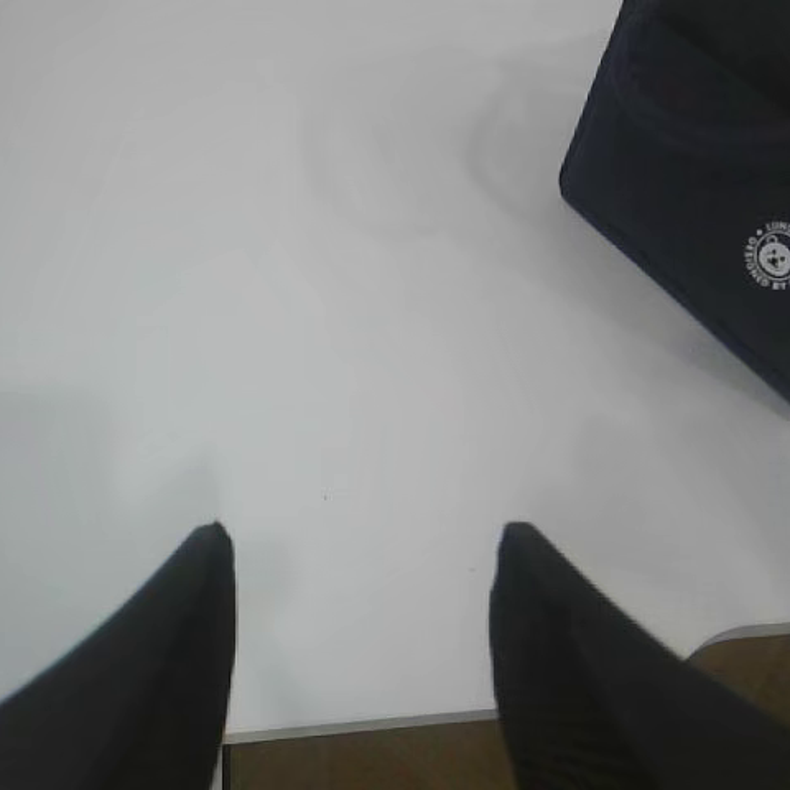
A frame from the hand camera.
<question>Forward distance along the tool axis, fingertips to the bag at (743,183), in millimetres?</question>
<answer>294</answer>
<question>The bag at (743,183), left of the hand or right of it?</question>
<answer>right</answer>
